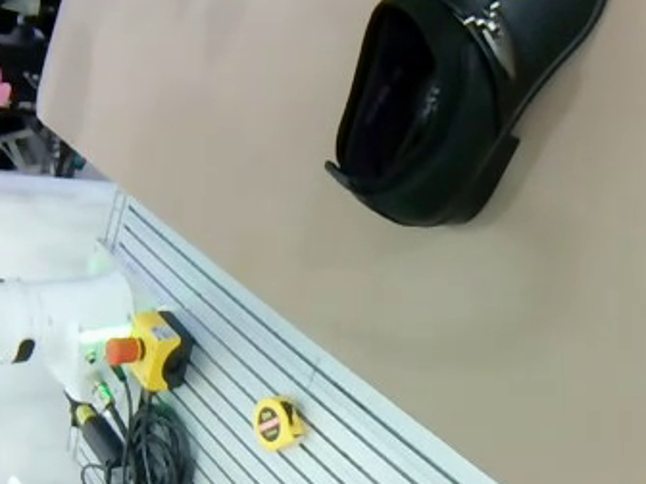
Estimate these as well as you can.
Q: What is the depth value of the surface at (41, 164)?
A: 313.8 cm
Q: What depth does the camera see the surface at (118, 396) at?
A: 97.1 cm
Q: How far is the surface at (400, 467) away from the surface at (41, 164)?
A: 292.6 cm
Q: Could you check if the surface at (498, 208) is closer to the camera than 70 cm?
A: Yes
